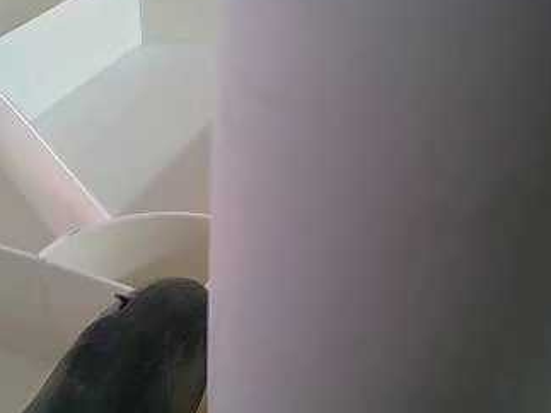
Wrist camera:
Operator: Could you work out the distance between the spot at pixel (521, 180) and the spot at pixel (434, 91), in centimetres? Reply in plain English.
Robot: Taking depth into account, the spot at pixel (521, 180) and the spot at pixel (434, 91) are 0.8 cm apart.
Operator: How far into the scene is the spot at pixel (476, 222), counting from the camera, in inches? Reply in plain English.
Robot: Measured from the camera, the spot at pixel (476, 222) is 1.9 in away.
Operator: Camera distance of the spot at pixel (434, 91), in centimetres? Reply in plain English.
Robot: The spot at pixel (434, 91) is at a depth of 4.5 cm.
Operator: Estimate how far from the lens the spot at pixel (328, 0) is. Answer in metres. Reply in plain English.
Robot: Relative to the camera, the spot at pixel (328, 0) sits at a depth of 0.047 m.
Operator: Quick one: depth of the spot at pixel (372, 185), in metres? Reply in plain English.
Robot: The spot at pixel (372, 185) is at a depth of 0.049 m.
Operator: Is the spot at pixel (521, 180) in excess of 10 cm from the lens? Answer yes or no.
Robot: no
